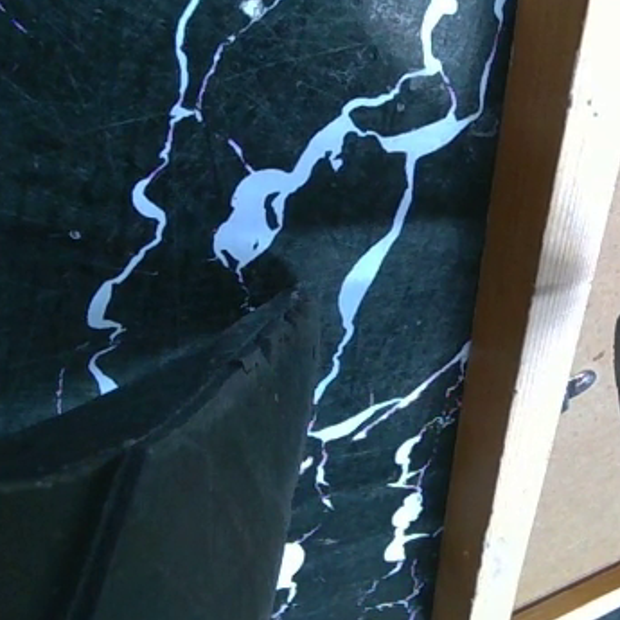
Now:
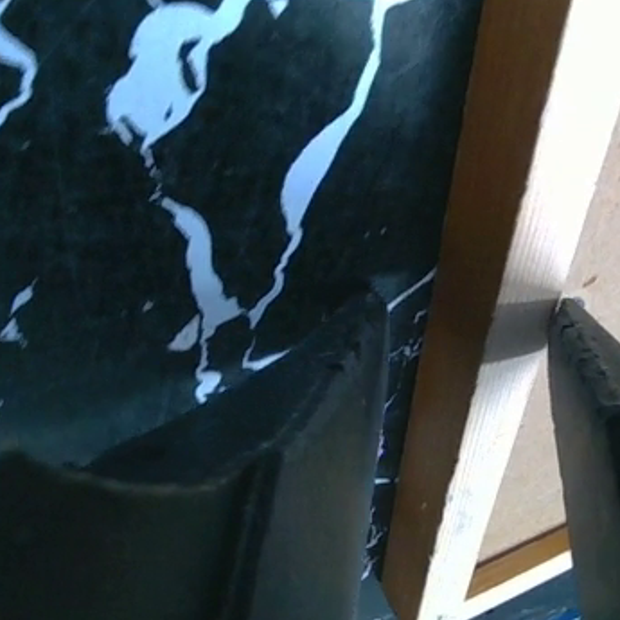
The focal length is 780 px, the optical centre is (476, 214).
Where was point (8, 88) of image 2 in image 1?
[146, 235]
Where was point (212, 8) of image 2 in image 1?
[289, 169]
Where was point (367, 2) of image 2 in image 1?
[402, 155]
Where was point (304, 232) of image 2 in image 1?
[355, 327]
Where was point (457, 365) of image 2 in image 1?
[482, 432]
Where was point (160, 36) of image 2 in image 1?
[252, 192]
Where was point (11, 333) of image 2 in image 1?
hidden
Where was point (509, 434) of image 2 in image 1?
[535, 488]
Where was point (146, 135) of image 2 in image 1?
[239, 261]
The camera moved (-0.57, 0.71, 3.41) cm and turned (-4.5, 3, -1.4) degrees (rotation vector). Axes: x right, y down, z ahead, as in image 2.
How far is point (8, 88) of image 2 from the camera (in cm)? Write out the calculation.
In image 1: (146, 235)
Lens distortion: too large to triangulate
Depth ≈ 9.2 cm
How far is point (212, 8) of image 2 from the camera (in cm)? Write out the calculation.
In image 1: (289, 169)
Lens distortion: small
With the camera's turn undone = (289, 169) rotated by (4.5, -3, 1.4) degrees = (245, 101)
Parallax in y = 101 - 8 = 93 px
Pixels from centre = 101 - 214 = -113 px
Depth = (focal length * move down - pixels from centre * move ahead) / parallax = (780 * 0.71 - (-113) * 3.41) / 93 = (553.8 - (-385.33)) / 93 = 939.13 / 93 = 10.1 cm
